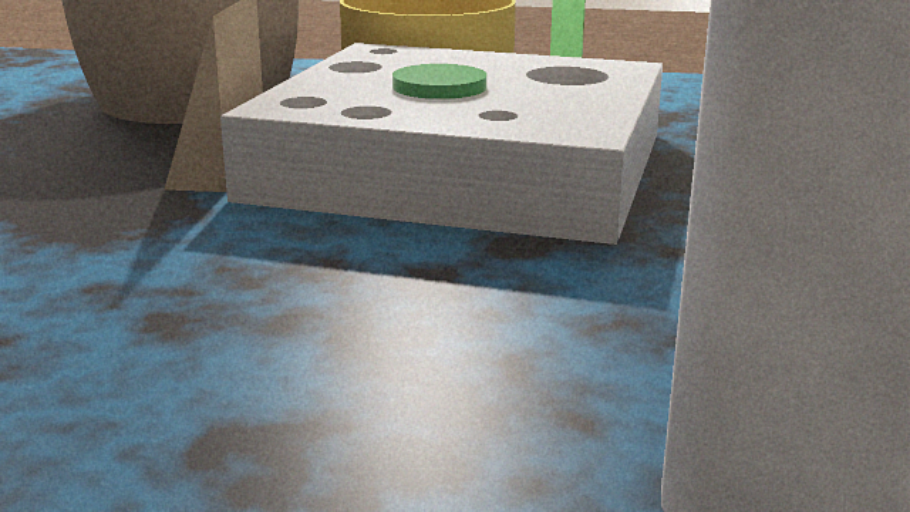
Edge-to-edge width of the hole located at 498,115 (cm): 2
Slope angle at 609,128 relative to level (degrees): 0
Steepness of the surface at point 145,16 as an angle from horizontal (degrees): 87
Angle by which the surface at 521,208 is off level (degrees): 90
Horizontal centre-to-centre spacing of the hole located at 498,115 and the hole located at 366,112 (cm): 6
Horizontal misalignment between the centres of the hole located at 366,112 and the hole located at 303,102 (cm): 3
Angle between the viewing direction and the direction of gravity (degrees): 67
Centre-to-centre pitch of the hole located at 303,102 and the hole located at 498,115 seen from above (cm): 9
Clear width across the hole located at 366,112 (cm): 2
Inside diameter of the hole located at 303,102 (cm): 2
